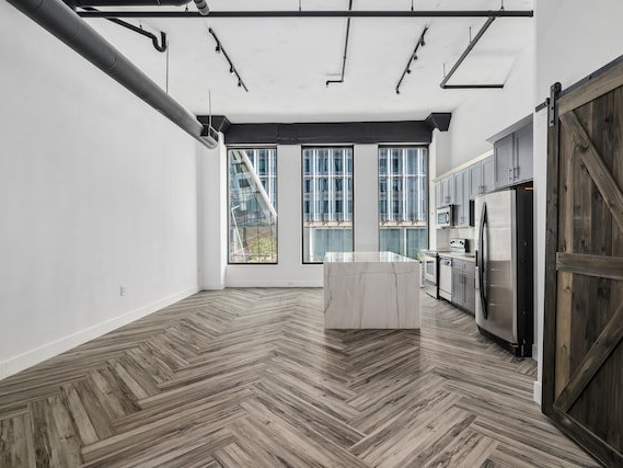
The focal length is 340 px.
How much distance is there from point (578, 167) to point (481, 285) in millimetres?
2228

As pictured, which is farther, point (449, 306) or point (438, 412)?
point (449, 306)

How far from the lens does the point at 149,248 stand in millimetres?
5436

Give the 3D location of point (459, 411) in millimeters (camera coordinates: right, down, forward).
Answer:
(1028, 1231, 2282)

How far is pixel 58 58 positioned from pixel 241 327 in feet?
11.9

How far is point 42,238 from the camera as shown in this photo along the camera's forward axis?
11.3 feet

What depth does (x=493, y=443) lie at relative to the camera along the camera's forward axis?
1.93 metres

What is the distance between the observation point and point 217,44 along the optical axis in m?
4.39

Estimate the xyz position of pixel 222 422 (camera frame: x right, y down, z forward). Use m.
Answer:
(-0.58, 1.24, 2.24)

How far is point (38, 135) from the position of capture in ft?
11.3

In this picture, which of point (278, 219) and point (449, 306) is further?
point (278, 219)

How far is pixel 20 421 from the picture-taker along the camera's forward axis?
2.34 meters

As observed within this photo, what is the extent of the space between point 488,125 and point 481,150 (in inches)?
17.9

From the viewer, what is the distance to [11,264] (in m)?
3.13

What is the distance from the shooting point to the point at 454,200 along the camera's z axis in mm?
6134

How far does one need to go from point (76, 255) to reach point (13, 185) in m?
0.99

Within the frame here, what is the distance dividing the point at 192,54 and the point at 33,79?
1.95 m

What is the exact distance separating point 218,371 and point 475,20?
185 inches

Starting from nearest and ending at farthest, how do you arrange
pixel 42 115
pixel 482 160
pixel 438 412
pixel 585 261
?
pixel 585 261
pixel 438 412
pixel 42 115
pixel 482 160

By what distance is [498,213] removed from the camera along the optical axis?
11.9 ft

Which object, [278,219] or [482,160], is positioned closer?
[482,160]

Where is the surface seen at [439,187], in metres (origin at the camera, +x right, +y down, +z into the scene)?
(2.68, -0.96, 6.88)

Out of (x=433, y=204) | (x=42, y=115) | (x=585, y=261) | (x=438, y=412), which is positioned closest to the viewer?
(x=585, y=261)
